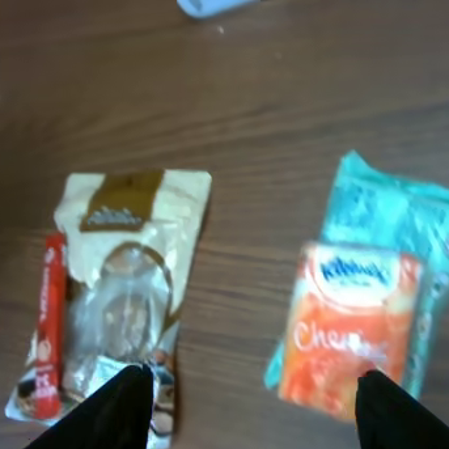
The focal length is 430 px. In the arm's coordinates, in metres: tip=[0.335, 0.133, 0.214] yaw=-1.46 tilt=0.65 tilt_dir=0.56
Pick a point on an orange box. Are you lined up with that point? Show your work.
Orange box: at (352, 312)
Spot straight below the gripper: (326, 345)
Offset right in the picture: about 0.013 m
Offset up in the picture: about 0.015 m
Picture right, in the arm's axes = (cos(yaw), sin(yaw)) = (cos(-1.46), sin(-1.46)) = (0.111, -0.994)
Picture up, in the arm's axes = (-sin(yaw), cos(yaw)) = (0.994, 0.111)
Move = offset right * picture right + offset up * picture up = 0.013 * (0.111, -0.994) + 0.015 * (0.994, 0.111) = (0.016, -0.011) m
Goal = tip + move = (0.335, 0.133) + (0.016, -0.011) = (0.351, 0.122) m
Length of the move = sqrt(0.016^2 + (-0.011)^2) = 0.019 m
Lined up (within 0.02 m)? 0.019 < 0.02, so yes
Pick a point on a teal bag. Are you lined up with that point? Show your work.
Teal bag: at (395, 214)
Spot straight below the gripper: (326, 345)
Offset right in the picture: about 0.032 m
Offset up in the picture: about 0.060 m
Picture right, in the arm's axes = (cos(yaw), sin(yaw)) = (cos(-1.46), sin(-1.46)) = (0.111, -0.994)
Picture up, in the arm's axes = (-sin(yaw), cos(yaw)) = (0.994, 0.111)
Move = offset right * picture right + offset up * picture up = 0.032 * (0.111, -0.994) + 0.060 * (0.994, 0.111) = (0.063, -0.025) m
Goal = tip + move = (0.335, 0.133) + (0.063, -0.025) = (0.398, 0.108) m
Length of the move = sqrt(0.063^2 + (-0.025)^2) = 0.068 m
Lined up (within 0.02 m)? 0.068 >= 0.02, so no
